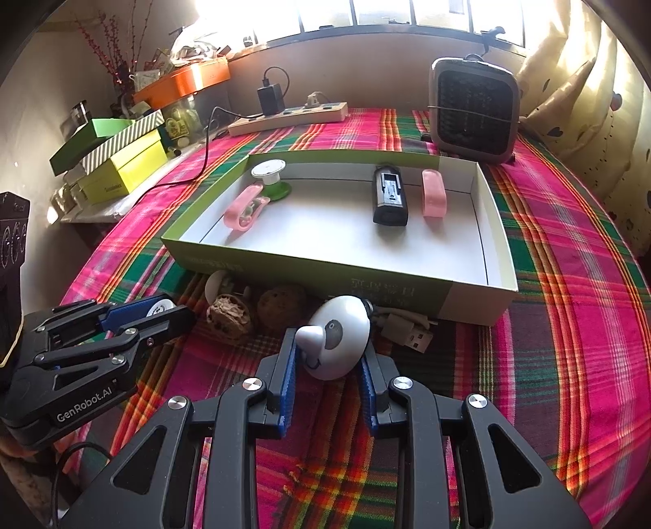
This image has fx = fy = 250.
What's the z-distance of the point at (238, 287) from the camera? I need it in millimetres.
about 158 millimetres

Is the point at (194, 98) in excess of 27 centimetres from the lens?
yep

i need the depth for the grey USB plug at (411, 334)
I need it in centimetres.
about 12.1 centimetres

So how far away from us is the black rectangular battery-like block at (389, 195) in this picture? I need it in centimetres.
about 18.2 centimetres

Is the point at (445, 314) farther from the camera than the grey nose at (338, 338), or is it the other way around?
the point at (445, 314)

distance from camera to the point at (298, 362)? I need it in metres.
about 0.107 metres

